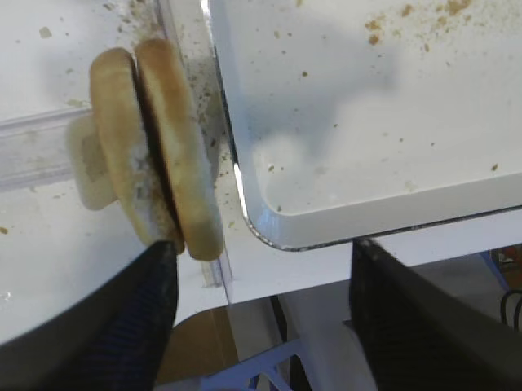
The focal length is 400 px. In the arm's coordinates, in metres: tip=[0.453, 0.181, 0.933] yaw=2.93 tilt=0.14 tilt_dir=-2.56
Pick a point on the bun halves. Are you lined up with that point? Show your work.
Bun halves: pixel (154, 187)
Where the gripper would land: (245, 184)
Error right in the picture ≈ -0.035 m
Error up in the picture ≈ 0.019 m
Picture right, in the arm's axes = (cos(yaw), sin(yaw)) = (cos(2.93), sin(2.93)) = (-0.978, 0.210)
Picture up, in the arm's axes = (-sin(yaw), cos(yaw)) = (-0.210, -0.978)
Move = error right × picture right + error up × picture up = -0.035 × (-0.978, 0.210) + 0.019 × (-0.210, -0.978) = (0.030, -0.026) m
Goal = tip + move = (0.453, 0.181) + (0.030, -0.026) = (0.483, 0.155) m
Length of the move = √(0.030² + (-0.026)²) = 0.040 m
Lined up (within 0.02 m)? 0.040 ≥ 0.02, so no
